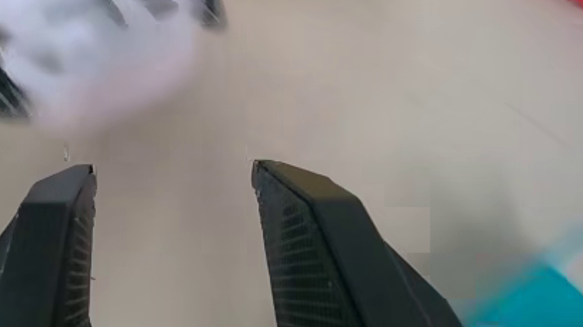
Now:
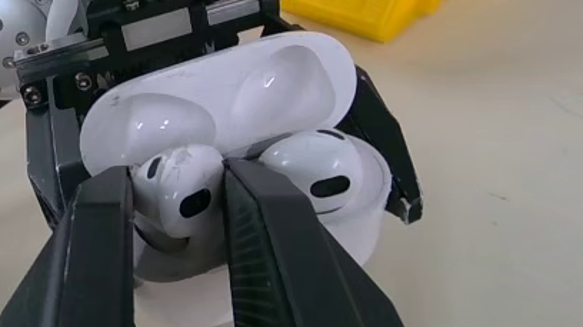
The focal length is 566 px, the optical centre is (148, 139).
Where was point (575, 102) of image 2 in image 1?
[362, 8]
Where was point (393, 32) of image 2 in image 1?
out of view
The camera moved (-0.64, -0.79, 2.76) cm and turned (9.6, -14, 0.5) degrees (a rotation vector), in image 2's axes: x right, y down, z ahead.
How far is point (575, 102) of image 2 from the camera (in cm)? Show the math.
Same point in image 1: (362, 8)
Lens distortion: too large to triangulate
Depth by eye ~ 29.9 cm
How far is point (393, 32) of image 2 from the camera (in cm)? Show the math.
Same point in image 1: out of view, so can't triangulate
Depth by eye ~ 36.5 cm
